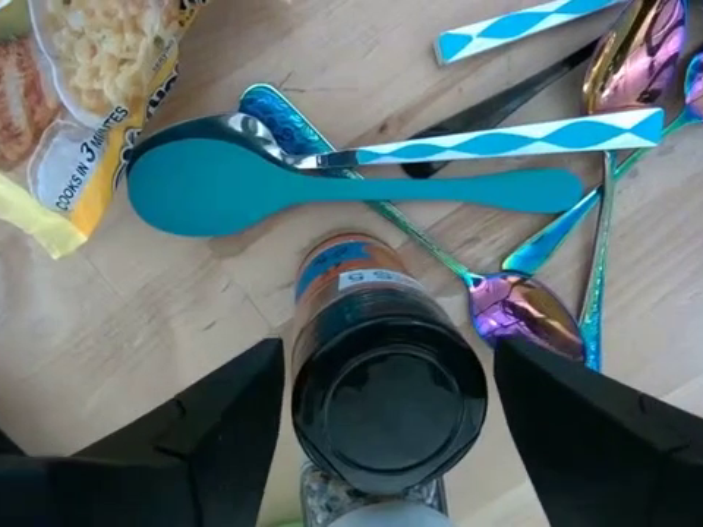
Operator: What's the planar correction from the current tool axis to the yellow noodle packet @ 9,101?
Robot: left 10.6 cm; up 5.4 cm
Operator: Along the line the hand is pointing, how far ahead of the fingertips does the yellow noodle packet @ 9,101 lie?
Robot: approximately 4.6 cm
